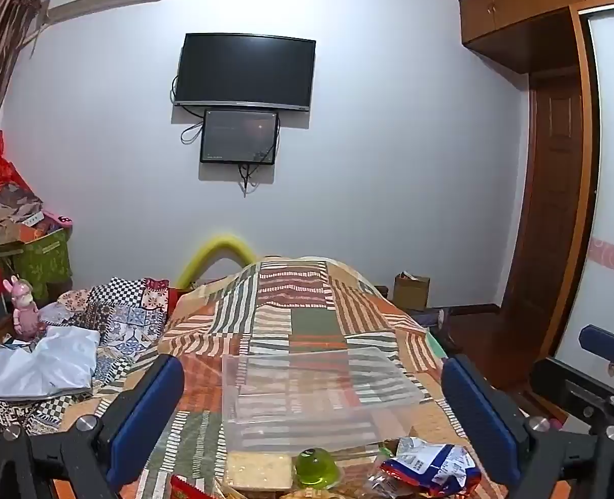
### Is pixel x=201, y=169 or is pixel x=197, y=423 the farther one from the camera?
Pixel x=201, y=169

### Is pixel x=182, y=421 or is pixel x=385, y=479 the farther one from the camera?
Pixel x=182, y=421

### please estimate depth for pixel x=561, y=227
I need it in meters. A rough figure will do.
Around 1.6 m

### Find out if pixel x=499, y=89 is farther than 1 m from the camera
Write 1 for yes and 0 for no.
1

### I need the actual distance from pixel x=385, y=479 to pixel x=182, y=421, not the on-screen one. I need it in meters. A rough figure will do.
Around 0.3 m

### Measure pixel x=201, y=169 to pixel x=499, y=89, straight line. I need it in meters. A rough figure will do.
Around 2.2 m

